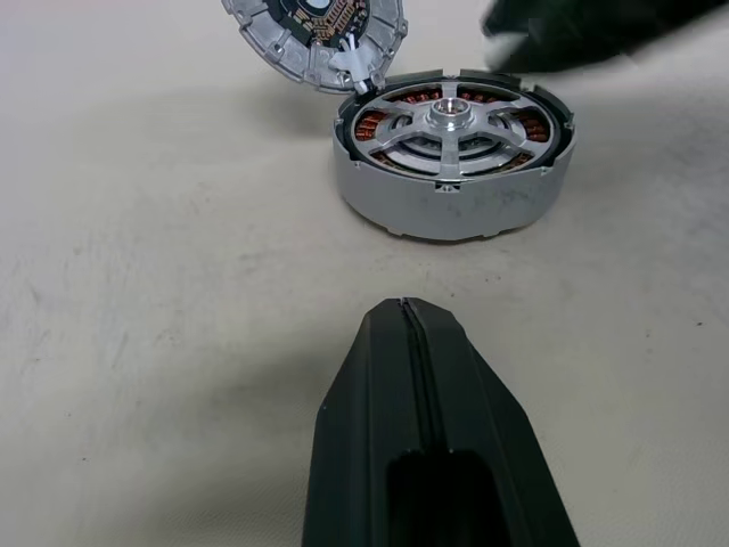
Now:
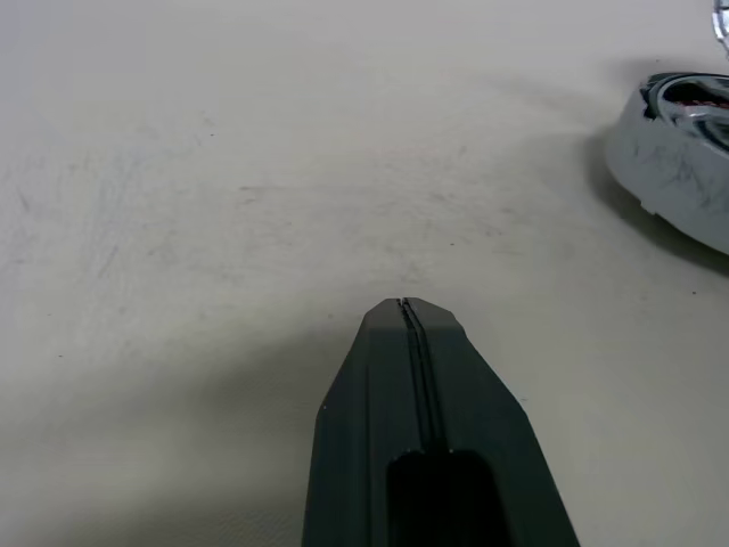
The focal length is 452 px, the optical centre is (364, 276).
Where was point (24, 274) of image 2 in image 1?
[42, 372]
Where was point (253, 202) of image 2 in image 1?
[253, 270]
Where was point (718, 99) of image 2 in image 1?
moved
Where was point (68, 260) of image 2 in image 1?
[83, 353]
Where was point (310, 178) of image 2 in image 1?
[306, 238]
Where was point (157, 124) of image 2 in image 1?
[154, 195]
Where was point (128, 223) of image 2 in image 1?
[135, 307]
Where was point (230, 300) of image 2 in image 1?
[241, 380]
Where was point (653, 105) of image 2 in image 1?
moved
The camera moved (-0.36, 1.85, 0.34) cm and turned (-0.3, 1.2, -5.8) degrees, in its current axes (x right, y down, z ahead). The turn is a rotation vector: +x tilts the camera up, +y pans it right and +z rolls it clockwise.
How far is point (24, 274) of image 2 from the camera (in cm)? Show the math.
Match in image 1: (42, 372)
Lens distortion: small
With the camera's turn undone = (42, 372) rotated by (0.3, -1.2, 5.8) degrees = (20, 337)
Parallax in y = 337 − 274 = 63 px
Pixels from centre = 337 − 276 = 61 px
Depth = (focal length × move down − pixels from centre × move ahead) ÷ parallax = (452 × 1.85 − 61 × 0.34) ÷ 63 = (836.2 − 20.74) ÷ 63 = 815.46 ÷ 63 = 12.9 cm
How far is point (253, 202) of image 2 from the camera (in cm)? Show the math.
Match in image 1: (253, 270)
Lens distortion: small
With the camera's turn undone = (253, 270) rotated by (0.3, -1.2, 5.8) degrees = (244, 256)
Parallax in y = 256 − 202 = 54 px
Pixels from centre = 256 − 276 = -20 px
Depth = (focal length × move down − pixels from centre × move ahead) ÷ parallax = (452 × 1.85 − (-20) × 0.34) ÷ 54 = (836.2 − (-6.8)) ÷ 54 = 843 ÷ 54 = 15.6 cm
